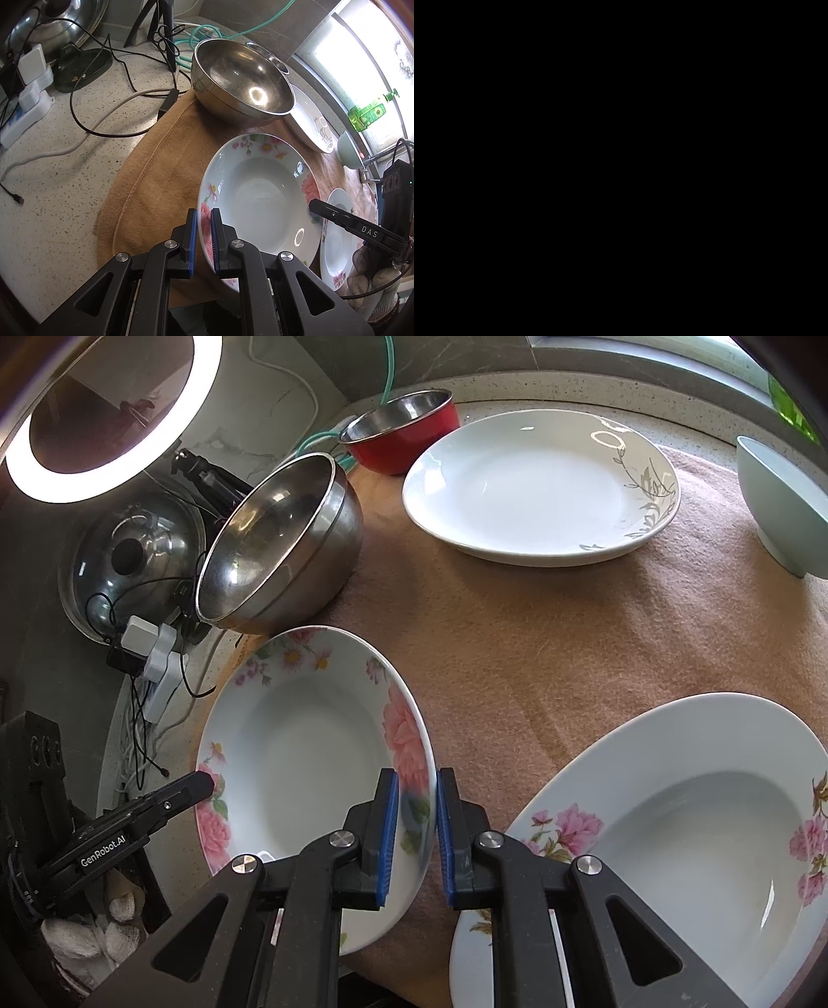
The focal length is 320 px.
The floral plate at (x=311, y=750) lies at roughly 179mm from the camera.
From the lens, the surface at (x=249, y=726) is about 194mm away.
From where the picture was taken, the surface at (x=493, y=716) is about 147mm away.
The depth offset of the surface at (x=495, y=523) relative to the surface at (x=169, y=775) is -158mm.
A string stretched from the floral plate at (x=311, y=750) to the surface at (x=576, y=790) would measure 143mm.
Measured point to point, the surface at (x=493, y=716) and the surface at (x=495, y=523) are 121mm apart.
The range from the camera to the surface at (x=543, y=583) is 152mm.
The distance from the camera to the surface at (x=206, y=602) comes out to 198mm.
